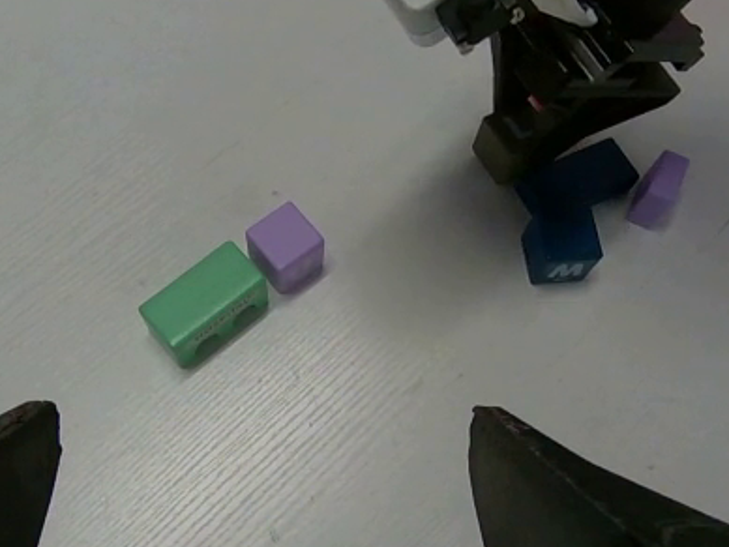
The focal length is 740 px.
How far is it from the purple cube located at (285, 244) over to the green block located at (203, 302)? 5.1 centimeters
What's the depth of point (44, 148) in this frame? 42.1 centimeters
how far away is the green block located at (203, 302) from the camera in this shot 35.8 centimeters
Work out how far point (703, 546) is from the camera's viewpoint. 7.8 centimeters
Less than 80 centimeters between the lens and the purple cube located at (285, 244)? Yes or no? yes
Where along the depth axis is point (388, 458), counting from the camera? 36.1 centimeters
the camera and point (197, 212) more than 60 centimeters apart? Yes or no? no
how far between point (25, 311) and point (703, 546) 37.0 centimeters
